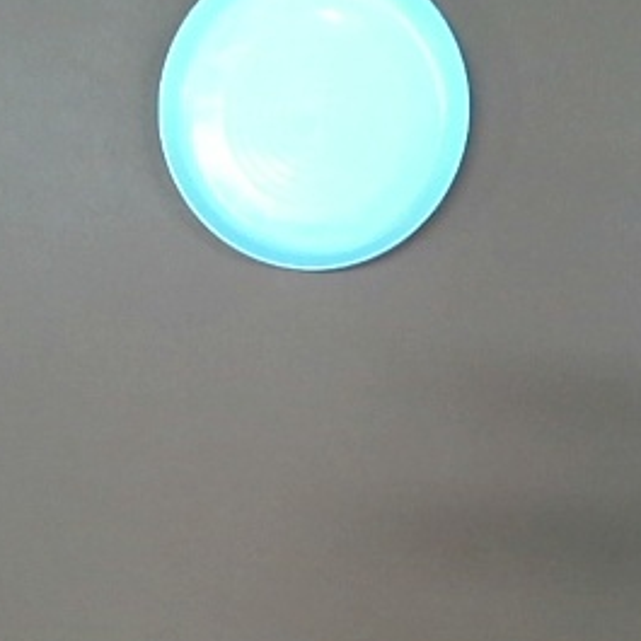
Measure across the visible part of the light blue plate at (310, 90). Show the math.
Real size ~ 18.3 cm
Edges: (160, 108), (468, 108)
Size in pixels = 468 - 160 = 308 px
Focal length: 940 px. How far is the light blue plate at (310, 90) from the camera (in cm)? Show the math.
Distance from the camera = focal length * real size / size in pixels = 940 * 18.3 / 308 = 55.9 cm
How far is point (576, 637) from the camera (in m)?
0.62
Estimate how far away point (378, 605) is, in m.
0.63
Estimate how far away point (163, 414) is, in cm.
60.9
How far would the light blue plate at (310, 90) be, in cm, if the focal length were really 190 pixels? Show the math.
Distance from the camera = focal length * real size / size in pixels = 190 * 18.3 / 308 = 11.3 cm
